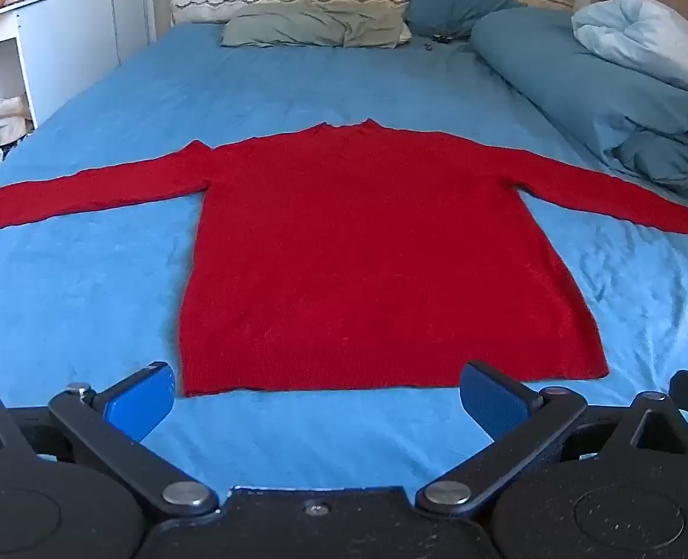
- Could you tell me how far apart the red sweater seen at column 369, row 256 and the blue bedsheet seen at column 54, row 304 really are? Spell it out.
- fourteen inches
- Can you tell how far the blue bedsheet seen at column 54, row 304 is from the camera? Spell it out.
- sixteen inches
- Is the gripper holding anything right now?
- No, its jaws are open and empty.
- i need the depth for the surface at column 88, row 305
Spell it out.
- sixteen inches
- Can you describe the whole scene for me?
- A red long-sleeved sweater is spread out on a blue bed, with its sleeves stretched to both sides. Pillows and bunched-up bedding lie toward the far end, and a piece of white furniture stands at the left. The black gripper with blue pads on its jaws is visible along the bottom.
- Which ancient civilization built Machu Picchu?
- Machu Picchu was built by the Inca in the 15th century.
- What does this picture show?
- A red sweater is laid out flat on a bed with a blue cover, with a gripper's open jaws in the foreground.
